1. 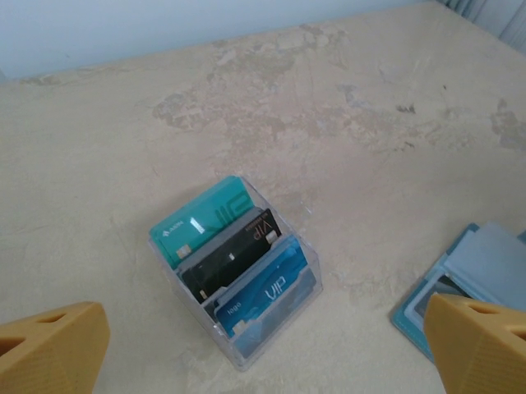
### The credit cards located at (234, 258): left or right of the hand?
Left for the credit cards located at (234, 258).

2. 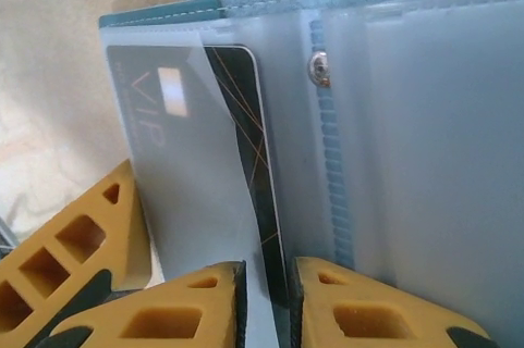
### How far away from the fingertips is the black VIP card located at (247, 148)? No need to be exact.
1 inch in a straight line.

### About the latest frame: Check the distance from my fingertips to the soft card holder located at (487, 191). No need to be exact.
About 2 inches.

